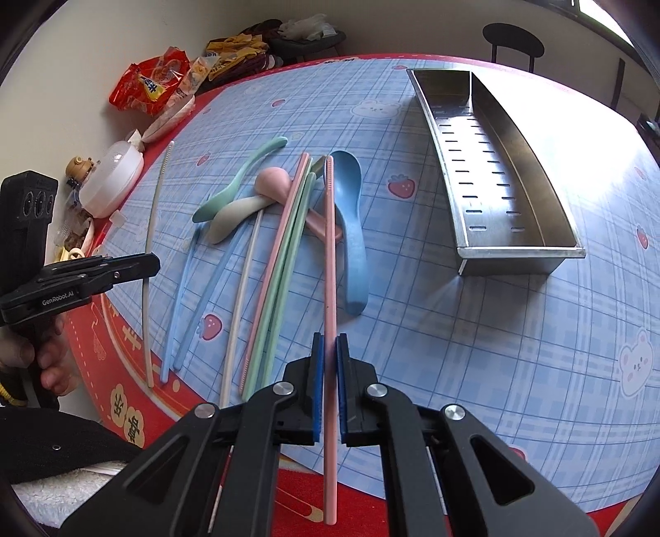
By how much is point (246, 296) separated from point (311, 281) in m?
0.06

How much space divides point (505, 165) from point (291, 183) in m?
0.21

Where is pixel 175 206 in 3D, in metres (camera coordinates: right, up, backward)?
(-0.225, 0.101, -0.316)

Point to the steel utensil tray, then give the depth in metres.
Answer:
(515, 248), 0.119 metres

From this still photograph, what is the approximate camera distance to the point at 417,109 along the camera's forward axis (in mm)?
257

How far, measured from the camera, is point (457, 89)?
0.805 feet

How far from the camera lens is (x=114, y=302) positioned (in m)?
0.28

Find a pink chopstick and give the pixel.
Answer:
(329, 248)

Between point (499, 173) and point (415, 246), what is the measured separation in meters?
0.12

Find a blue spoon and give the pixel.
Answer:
(350,231)

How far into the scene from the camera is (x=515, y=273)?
14.7 cm

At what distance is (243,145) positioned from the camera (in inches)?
12.92

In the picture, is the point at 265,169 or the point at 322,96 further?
the point at 322,96

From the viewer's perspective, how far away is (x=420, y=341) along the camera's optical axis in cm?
15.4

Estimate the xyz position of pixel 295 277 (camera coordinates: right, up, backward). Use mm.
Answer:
(-26, -2, -202)

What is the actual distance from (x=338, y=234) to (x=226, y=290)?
0.376 feet

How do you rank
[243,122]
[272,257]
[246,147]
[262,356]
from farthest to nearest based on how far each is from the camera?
1. [243,122]
2. [246,147]
3. [272,257]
4. [262,356]

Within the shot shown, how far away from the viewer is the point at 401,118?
0.839 feet

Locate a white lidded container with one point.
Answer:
(111, 182)

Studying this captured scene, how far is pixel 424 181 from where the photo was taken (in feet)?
0.68

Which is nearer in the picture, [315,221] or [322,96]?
[315,221]
